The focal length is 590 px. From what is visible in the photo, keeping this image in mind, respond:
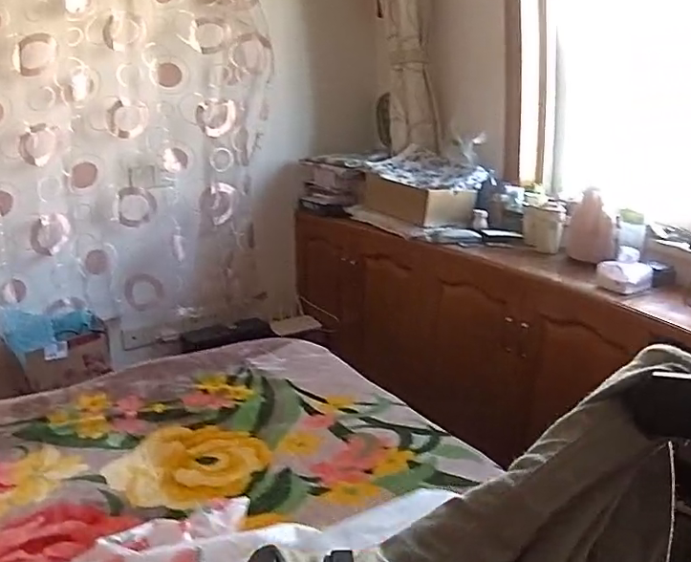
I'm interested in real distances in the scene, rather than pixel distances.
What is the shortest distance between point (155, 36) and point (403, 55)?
89.5 centimetres

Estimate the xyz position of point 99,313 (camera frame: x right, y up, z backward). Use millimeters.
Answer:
(-884, -87, -2029)

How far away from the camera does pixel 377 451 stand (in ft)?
3.622

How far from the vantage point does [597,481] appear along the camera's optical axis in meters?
0.147

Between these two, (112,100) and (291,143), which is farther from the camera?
(291,143)

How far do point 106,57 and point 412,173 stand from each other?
1.133 metres

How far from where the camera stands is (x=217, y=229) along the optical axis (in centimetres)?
224.3

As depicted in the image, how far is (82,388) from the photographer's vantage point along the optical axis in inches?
52.05

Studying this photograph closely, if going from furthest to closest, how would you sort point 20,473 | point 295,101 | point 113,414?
point 295,101 > point 113,414 > point 20,473

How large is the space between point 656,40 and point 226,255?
1.745 metres

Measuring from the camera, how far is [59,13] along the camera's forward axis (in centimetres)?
171.9

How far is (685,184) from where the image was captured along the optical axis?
1.655 m

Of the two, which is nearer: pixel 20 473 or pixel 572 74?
pixel 20 473

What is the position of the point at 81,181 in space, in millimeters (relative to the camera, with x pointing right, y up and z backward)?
(-892, 386, -1910)

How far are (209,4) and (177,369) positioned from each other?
141.1 cm

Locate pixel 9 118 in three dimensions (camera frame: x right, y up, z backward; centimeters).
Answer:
(-107.8, 60.8, -170.7)

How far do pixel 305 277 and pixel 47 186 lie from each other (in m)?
1.085

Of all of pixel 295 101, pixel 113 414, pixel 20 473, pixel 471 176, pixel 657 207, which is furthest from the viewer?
pixel 295 101

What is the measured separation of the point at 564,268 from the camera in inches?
63.38

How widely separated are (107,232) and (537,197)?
4.824 ft

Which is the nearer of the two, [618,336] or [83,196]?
[618,336]

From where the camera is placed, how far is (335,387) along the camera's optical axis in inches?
54.64

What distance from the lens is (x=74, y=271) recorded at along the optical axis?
1.955 m
